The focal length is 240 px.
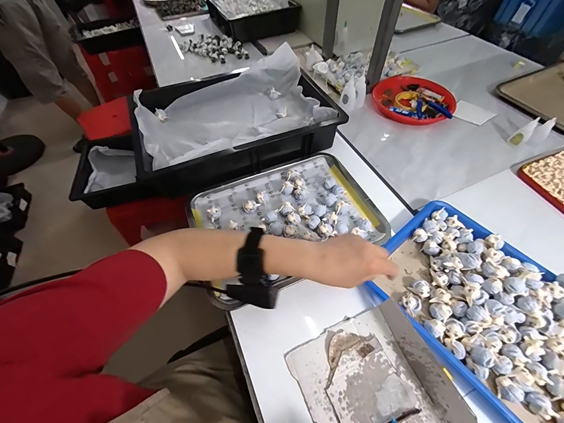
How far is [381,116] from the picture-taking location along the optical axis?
0.666 m

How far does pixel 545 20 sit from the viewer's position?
4.705 feet

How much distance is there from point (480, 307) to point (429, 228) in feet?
0.465

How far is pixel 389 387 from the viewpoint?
1.078 ft

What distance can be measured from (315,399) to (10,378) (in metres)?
0.312

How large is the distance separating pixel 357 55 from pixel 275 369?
0.937 metres

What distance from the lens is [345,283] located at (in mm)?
315

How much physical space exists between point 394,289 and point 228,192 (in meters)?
0.370

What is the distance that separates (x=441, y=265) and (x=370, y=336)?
0.167m

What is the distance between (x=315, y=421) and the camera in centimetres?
31.2

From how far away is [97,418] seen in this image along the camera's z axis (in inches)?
7.25

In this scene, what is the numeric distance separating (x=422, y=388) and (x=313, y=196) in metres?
0.353

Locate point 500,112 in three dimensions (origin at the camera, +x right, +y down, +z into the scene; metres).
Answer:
(0.587, -0.265, 0.652)

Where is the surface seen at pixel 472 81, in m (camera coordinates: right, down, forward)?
(0.582, -0.397, 0.743)

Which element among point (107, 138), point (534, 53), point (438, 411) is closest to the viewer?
point (438, 411)

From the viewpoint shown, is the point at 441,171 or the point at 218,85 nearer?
the point at 441,171

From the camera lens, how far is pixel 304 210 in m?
0.471

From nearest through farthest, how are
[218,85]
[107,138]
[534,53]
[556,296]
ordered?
[556,296] < [218,85] < [107,138] < [534,53]

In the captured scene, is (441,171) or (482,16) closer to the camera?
(441,171)

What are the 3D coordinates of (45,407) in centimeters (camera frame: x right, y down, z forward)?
(-15.7, 13.0, 16.0)

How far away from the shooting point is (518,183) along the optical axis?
521mm

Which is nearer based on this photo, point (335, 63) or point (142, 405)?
point (142, 405)

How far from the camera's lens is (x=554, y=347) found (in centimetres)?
33.4
